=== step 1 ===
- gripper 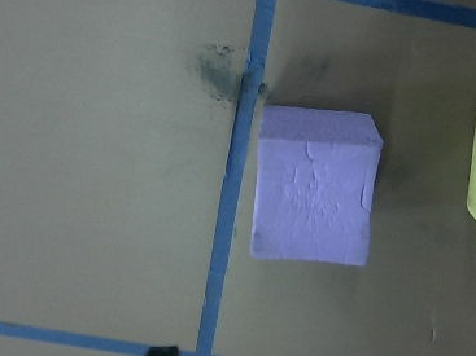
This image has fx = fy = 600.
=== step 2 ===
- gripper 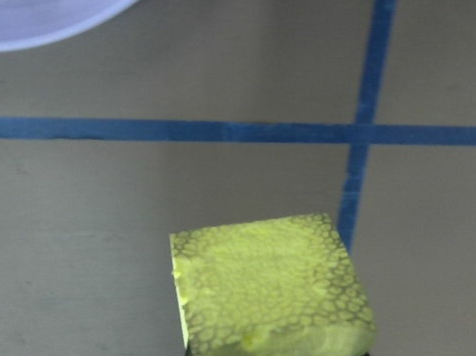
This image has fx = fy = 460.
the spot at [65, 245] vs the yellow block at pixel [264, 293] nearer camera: the yellow block at pixel [264, 293]
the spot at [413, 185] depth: 23.5 cm
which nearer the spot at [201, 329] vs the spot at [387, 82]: the spot at [201, 329]
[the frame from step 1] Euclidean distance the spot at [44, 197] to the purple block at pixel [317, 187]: 16.6 cm
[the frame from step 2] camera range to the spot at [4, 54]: 19.2 cm
